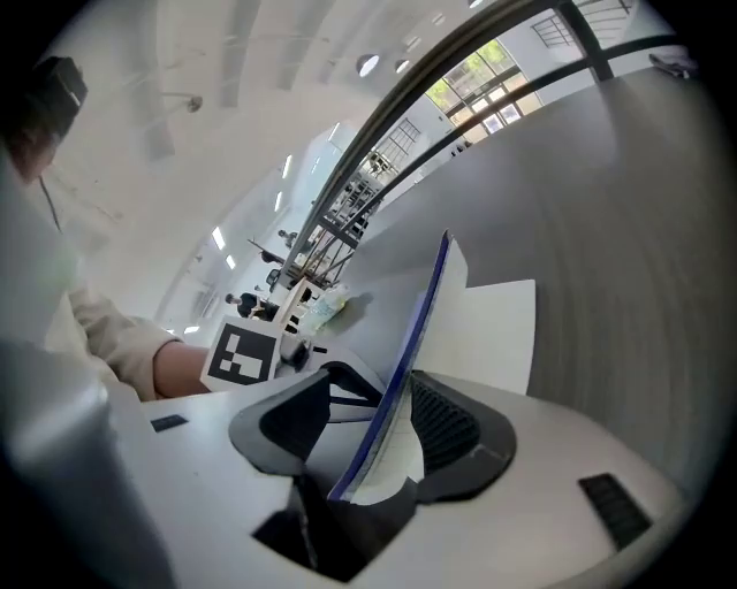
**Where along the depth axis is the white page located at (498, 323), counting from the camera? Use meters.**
0.142 metres

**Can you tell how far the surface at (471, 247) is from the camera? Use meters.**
0.220 metres

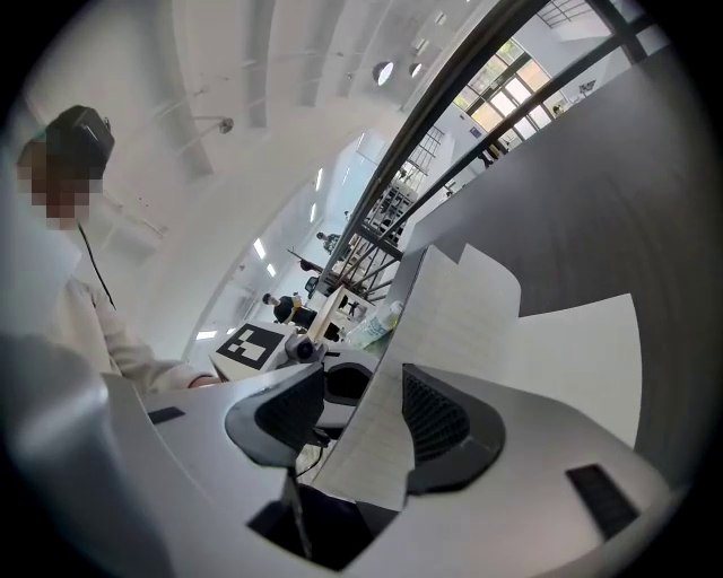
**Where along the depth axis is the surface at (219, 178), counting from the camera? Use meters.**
2.031 metres

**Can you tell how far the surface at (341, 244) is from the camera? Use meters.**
1.287 metres

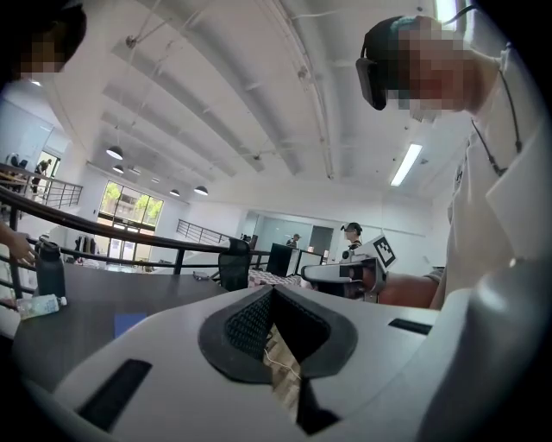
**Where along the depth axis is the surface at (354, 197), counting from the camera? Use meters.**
3.220 metres

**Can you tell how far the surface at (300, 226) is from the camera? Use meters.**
5.386 metres

